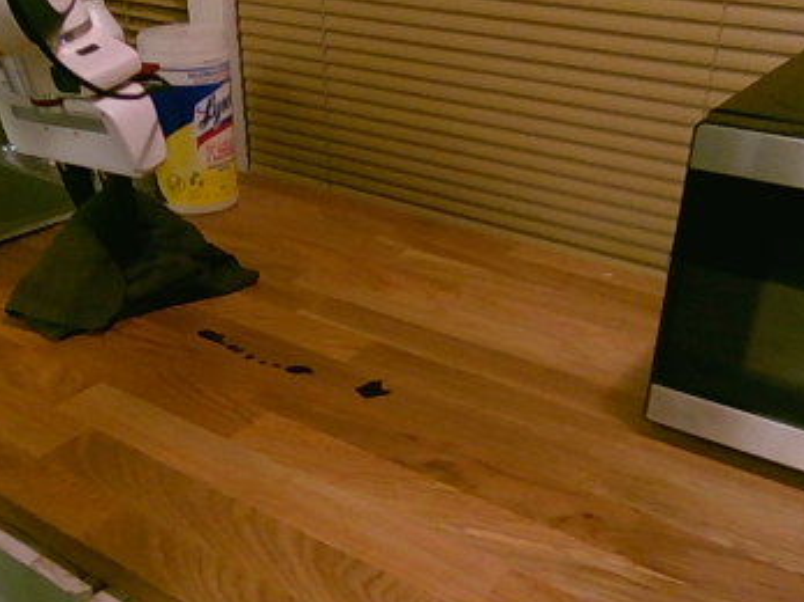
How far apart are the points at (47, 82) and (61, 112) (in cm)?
5.2
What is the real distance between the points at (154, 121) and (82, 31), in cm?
9.4
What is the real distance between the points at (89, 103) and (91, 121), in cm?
3.5
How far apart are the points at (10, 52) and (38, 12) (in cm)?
4.2
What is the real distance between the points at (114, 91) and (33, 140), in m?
0.144
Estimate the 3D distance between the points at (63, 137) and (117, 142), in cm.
8.0
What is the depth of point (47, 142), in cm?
86.5
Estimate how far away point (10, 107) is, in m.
0.871
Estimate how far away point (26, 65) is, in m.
0.774
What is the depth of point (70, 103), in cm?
78.6
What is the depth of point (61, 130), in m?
0.839
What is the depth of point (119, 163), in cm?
81.2
